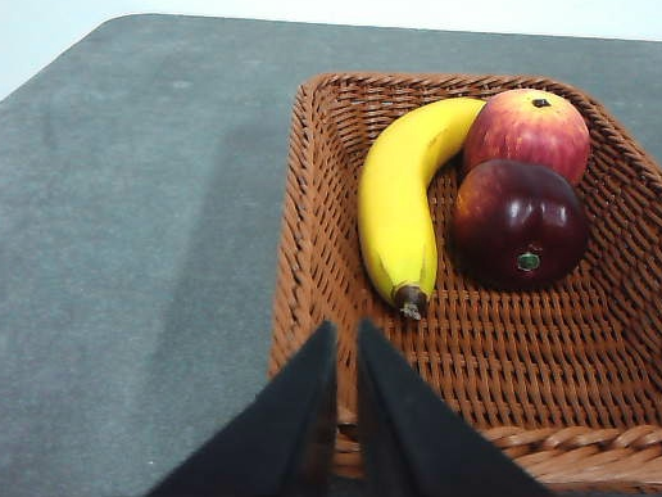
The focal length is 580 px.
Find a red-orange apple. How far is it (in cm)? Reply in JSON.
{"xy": [527, 130], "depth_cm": 31.2}
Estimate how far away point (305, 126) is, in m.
0.33
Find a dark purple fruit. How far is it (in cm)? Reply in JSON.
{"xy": [520, 221], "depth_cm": 26.8}
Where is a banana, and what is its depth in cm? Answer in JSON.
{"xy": [403, 198], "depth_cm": 29.1}
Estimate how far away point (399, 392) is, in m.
0.09
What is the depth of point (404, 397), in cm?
8.9
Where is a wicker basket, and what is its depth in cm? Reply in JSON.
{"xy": [312, 221], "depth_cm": 25.5}
